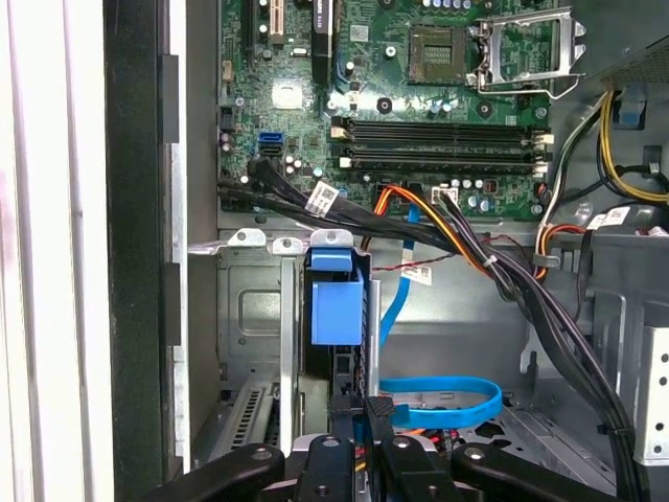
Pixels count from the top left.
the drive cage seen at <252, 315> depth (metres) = 0.327
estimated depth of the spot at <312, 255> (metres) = 0.167
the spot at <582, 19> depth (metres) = 0.284
